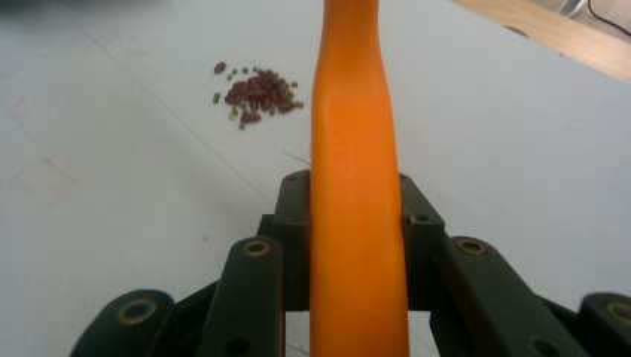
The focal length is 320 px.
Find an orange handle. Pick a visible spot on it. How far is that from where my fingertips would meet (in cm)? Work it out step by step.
Where the fingertips would meet: pixel (340, 197), depth ≈ 11.2 cm
Orange handle: pixel (357, 261), depth ≈ 7.5 cm
Forward = object depth - fingertip depth = 7.5 - 11.2 = -3.7 cm
Right of the fingertips ≈ 0.1 cm
Down from the fingertips ≈ 1.3 cm
Distance = √(forward² + right² + down²) = √((-3.7)² + 0.1² + 1.3²) = 3.9 cm
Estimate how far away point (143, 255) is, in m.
0.207
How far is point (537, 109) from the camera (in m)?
0.274
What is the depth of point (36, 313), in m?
0.189
